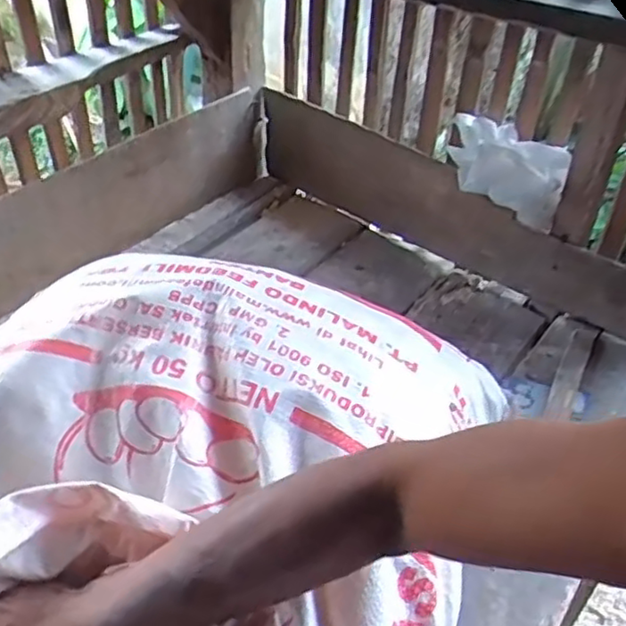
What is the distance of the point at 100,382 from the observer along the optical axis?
583mm

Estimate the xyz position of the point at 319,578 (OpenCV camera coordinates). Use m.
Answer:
(0.004, 0.171, 0.428)

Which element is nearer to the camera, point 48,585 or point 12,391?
point 48,585

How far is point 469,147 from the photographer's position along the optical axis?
0.865m

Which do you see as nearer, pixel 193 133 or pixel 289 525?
pixel 289 525

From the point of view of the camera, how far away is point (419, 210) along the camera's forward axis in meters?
0.984

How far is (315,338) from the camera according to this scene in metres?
0.587

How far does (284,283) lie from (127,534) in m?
0.278

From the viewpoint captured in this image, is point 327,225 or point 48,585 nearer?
point 48,585

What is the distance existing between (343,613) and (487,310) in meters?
0.572

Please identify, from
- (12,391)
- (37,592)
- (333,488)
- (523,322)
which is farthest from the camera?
(523,322)

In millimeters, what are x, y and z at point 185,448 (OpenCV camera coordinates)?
(-102, 108, 529)

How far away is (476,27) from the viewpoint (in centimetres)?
79.0

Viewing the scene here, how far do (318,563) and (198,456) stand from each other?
0.154 meters

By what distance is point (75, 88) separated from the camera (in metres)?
0.900

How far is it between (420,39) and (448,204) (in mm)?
981

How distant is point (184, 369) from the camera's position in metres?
0.567

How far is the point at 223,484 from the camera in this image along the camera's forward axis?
1.724 feet

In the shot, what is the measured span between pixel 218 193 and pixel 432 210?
395 millimetres

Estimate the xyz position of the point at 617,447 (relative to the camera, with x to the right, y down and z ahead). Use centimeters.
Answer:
(14.1, 6.2, 30.7)

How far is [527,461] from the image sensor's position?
0.331 metres

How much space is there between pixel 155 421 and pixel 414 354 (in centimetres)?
23.7

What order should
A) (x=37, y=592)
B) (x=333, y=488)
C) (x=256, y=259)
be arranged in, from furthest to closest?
(x=256, y=259) → (x=37, y=592) → (x=333, y=488)
